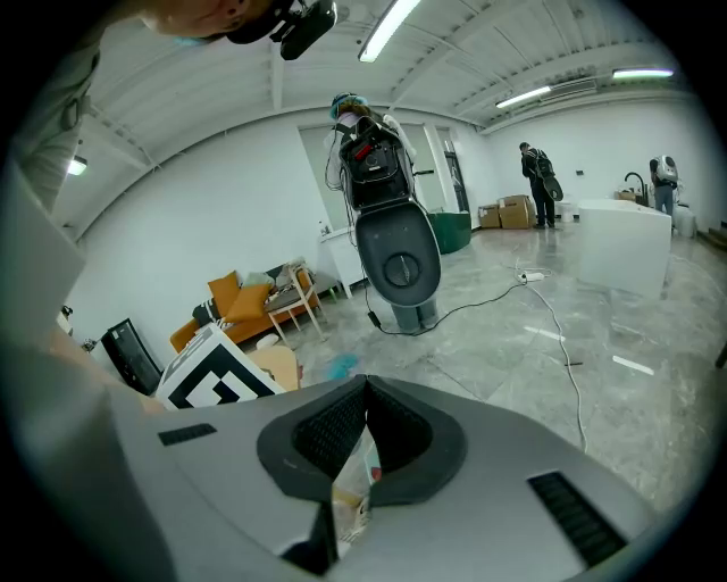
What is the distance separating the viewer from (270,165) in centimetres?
174.7

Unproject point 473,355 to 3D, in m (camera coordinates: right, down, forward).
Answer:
(0.542, 0.321, 0.763)

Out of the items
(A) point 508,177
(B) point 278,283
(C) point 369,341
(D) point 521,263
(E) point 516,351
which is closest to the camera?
(E) point 516,351

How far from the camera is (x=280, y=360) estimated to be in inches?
18.59

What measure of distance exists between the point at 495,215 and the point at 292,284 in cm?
409.1

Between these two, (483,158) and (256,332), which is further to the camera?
(483,158)

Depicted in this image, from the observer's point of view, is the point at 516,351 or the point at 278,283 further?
the point at 278,283

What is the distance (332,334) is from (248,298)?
96.2 centimetres

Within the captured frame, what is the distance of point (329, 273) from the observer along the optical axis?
2377 mm

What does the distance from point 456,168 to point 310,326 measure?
14.811ft

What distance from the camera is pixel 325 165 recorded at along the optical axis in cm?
203.5

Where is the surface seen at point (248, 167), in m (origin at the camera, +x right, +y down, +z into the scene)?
(-1.522, -1.601, 1.637)

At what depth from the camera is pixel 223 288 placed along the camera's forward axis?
1.697 metres

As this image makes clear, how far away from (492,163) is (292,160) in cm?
475.8

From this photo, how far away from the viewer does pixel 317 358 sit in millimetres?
1165

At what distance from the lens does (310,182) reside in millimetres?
2009

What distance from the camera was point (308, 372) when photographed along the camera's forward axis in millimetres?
1051

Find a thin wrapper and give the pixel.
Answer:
(356, 483)
